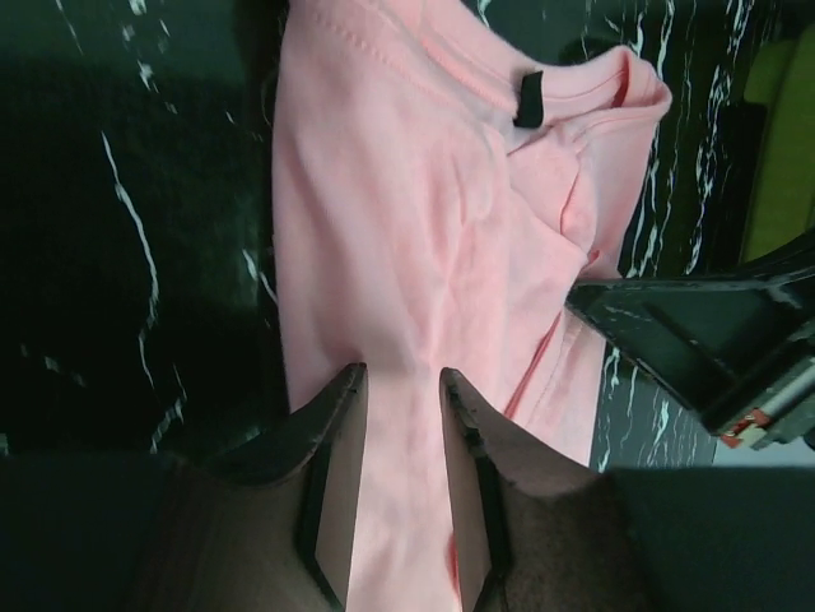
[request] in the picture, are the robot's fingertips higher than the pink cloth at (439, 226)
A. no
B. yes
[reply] A
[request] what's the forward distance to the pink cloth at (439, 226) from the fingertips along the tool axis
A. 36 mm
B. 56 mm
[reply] A
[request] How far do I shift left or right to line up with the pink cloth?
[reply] 11 mm to the right
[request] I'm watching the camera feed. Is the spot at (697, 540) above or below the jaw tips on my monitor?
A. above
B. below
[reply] B
